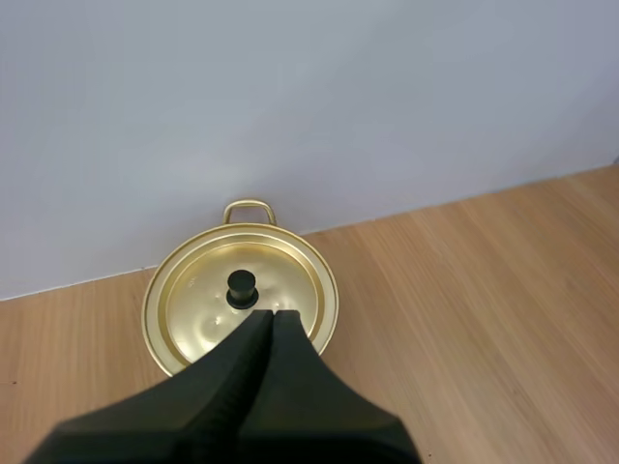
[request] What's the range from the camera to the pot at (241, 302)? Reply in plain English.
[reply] 32.4 cm from the camera.
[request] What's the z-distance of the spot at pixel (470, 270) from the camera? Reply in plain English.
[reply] Depth: 46.7 cm.
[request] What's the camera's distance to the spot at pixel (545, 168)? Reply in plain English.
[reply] About 56.8 cm from the camera.
